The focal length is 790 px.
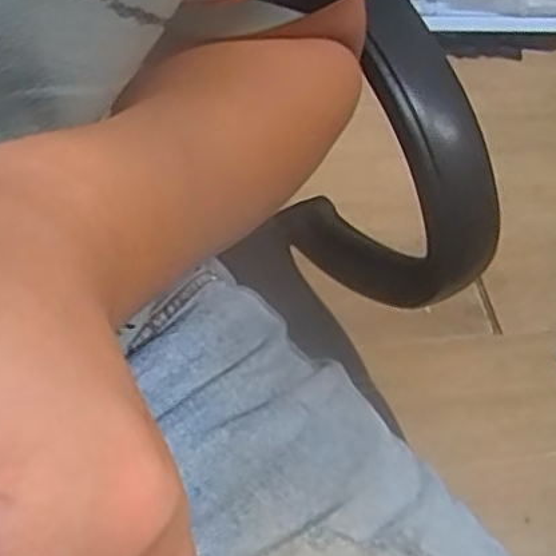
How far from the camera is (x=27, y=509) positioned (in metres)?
0.107

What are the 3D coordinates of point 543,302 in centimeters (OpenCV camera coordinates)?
(41.6, 3.8, 122.6)

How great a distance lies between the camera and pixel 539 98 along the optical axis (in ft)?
4.978

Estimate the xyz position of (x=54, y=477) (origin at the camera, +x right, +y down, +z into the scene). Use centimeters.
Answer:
(-2.9, 2.6, 10.9)

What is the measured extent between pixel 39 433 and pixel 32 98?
0.157 meters

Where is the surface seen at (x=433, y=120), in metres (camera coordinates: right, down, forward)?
(0.096, -0.097, 0.476)

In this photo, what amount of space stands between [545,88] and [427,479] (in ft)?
4.239

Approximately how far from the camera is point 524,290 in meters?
1.241

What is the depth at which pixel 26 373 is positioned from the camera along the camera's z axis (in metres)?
0.119

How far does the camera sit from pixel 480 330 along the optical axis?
1.180m

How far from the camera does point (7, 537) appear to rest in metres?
0.105

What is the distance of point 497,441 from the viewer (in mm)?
1092

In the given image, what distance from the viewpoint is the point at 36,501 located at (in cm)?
10.8

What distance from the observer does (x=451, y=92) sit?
0.487 metres
